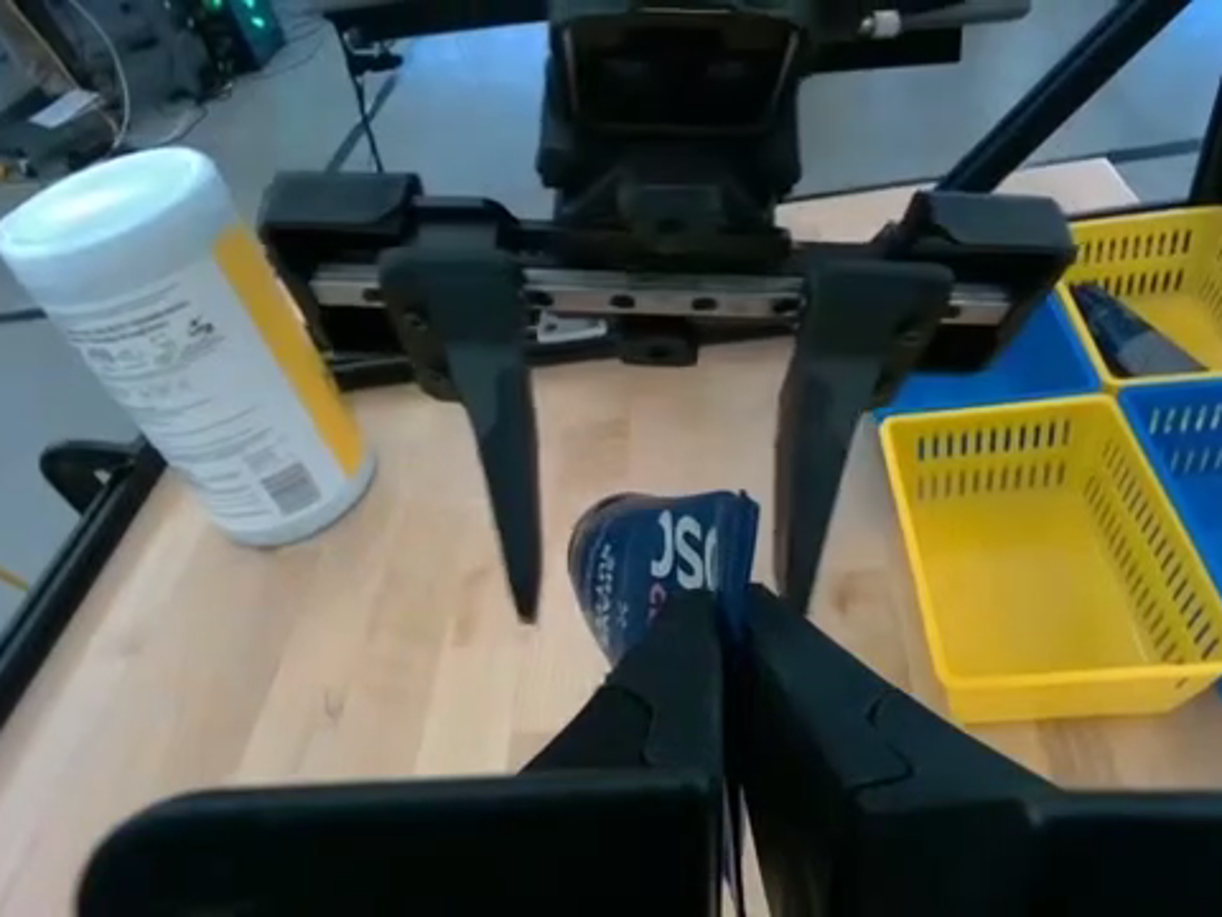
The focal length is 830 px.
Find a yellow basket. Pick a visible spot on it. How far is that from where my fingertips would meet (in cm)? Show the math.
Where the fingertips would meet: at (722, 611), depth ≈ 11.0 cm
Yellow basket: at (1078, 625), depth ≈ 37.4 cm
Ahead = object depth - fingertip depth = 37.4 - 11.0 = 26.4 cm
Right of the fingertips ≈ 18.7 cm
Down from the fingertips ≈ 5.3 cm
Straight-line distance = √(ahead² + right² + down²) = √(26.4² + 18.7² + 5.3²) = 32.8 cm
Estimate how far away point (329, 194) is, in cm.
17.9
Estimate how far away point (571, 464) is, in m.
0.513
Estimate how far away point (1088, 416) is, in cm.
39.7
